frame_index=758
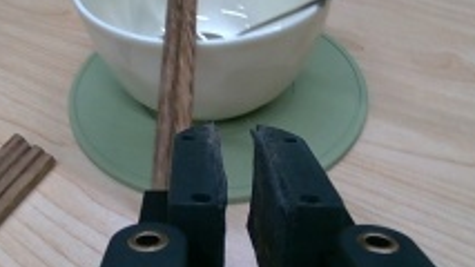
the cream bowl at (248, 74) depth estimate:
201 millimetres
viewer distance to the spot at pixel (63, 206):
213 millimetres
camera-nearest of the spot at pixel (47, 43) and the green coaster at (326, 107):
The green coaster at (326, 107)
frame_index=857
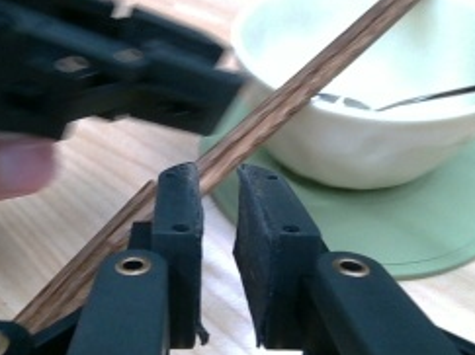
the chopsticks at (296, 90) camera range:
155 millimetres
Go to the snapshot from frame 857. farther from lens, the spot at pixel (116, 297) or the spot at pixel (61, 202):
The spot at pixel (61, 202)
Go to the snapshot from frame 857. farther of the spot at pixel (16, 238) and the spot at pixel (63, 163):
The spot at pixel (63, 163)
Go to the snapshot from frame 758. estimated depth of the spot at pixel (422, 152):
238 millimetres
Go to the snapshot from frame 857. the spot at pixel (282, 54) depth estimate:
241 millimetres
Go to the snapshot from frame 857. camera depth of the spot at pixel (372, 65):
255 millimetres
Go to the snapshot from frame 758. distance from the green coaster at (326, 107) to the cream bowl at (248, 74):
68 millimetres
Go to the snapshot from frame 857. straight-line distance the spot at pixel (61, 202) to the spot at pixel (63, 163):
30 millimetres
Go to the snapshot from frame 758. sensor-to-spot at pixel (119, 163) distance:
226 millimetres
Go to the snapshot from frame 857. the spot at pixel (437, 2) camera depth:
227 millimetres
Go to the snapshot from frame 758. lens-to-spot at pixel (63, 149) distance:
237 millimetres
